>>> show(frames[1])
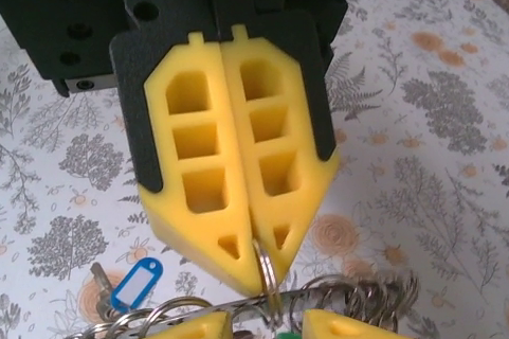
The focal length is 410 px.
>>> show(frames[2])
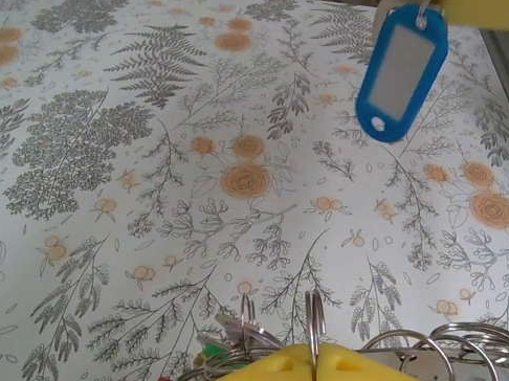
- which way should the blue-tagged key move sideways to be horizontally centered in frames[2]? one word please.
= left
